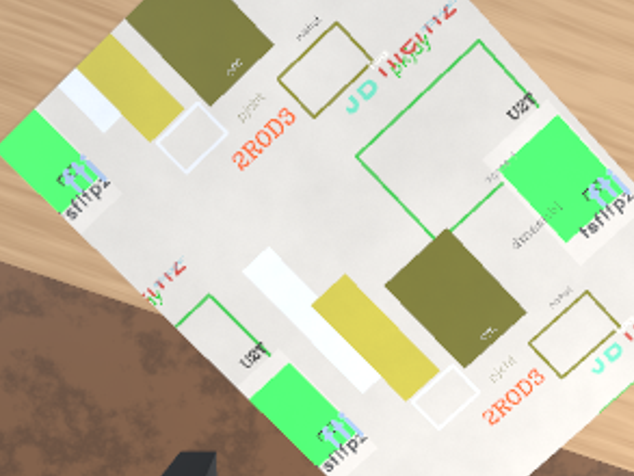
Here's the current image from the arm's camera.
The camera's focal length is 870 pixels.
Distance of pixel (539,61) from the lens? -> 15.7 inches
Pixel (154,42) is how far from the camera? -> 15.9 inches
What's the z-distance of pixel (107,208) from the camera? -> 16.6 inches
Quick one: depth of pixel (176,414)? -> 17.3 inches
i need the depth for pixel (27,301) -> 17.0 inches
How far is pixel (397,468) from where the picture was taken? -> 17.3 inches
